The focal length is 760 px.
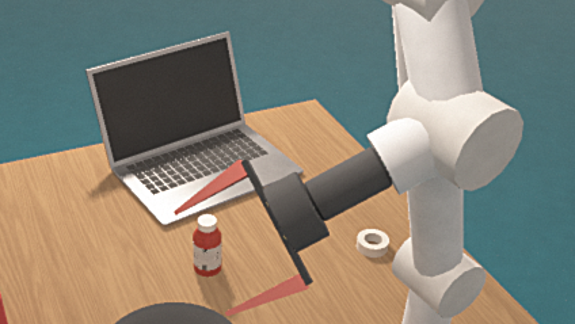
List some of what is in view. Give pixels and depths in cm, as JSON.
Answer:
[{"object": "bottle", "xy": [208, 247], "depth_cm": 120.9}]

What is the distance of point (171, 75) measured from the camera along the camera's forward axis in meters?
1.512

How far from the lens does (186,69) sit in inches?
60.21

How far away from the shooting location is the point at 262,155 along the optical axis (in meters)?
1.531

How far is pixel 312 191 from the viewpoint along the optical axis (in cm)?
69.2

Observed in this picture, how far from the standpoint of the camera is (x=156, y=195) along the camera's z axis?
55.18 inches

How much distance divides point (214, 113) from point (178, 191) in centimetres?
23.6

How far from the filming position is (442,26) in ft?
2.197

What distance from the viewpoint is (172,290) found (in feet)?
3.978

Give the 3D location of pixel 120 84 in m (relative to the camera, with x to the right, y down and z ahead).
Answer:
(-0.322, -0.148, 1.452)

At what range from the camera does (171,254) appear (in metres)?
1.286

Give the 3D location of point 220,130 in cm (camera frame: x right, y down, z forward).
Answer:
(-14.2, -6.5, 159.9)
